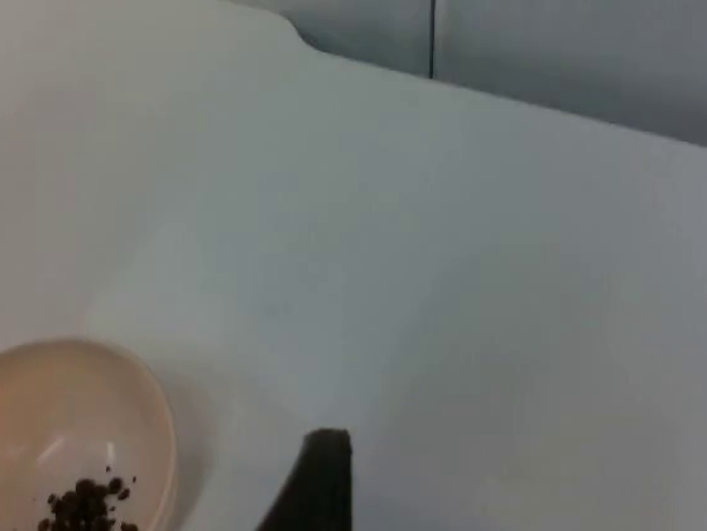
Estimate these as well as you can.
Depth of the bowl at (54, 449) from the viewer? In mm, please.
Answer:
around 448 mm
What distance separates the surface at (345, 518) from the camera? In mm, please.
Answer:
around 90 mm
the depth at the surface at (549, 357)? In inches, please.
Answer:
around 18 in
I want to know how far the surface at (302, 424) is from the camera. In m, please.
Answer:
around 0.45 m
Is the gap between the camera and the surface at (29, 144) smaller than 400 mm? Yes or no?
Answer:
no
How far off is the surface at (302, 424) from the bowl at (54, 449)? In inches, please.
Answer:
around 6 in
